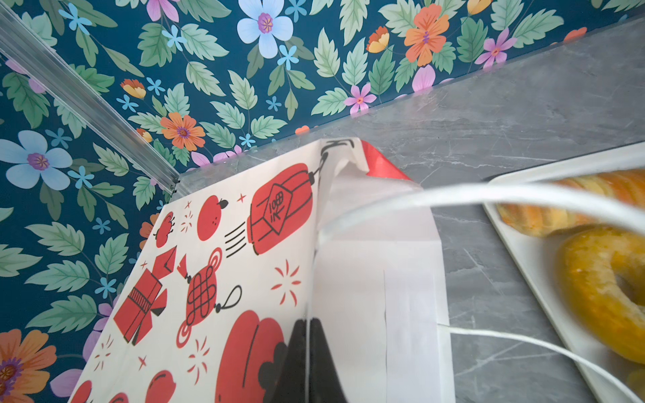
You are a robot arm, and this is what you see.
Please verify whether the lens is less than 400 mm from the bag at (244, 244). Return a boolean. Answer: True
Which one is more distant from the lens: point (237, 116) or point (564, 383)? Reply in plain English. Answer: Point (237, 116) is the farther one.
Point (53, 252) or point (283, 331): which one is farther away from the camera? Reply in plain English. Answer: Point (53, 252) is the farther one.
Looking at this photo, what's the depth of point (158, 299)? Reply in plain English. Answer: 187 mm, roughly.
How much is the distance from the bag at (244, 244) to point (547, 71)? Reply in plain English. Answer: I get 507 mm.
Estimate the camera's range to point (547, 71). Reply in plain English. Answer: Maybe 349 mm.
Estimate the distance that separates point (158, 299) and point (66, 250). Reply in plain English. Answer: They're about 306 mm apart.
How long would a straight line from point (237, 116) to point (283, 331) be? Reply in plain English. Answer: I'd say 443 mm.
